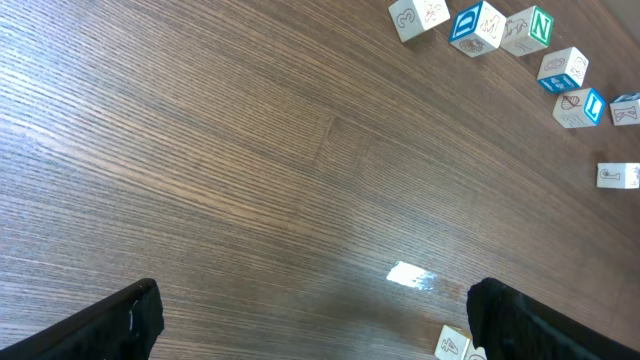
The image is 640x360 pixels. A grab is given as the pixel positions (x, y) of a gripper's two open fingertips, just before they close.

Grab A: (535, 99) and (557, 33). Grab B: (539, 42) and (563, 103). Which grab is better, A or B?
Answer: A

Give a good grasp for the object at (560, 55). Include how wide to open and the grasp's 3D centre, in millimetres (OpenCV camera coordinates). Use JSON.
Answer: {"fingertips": [[546, 97], [556, 47]], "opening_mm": 56, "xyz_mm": [245, -116, 342]}

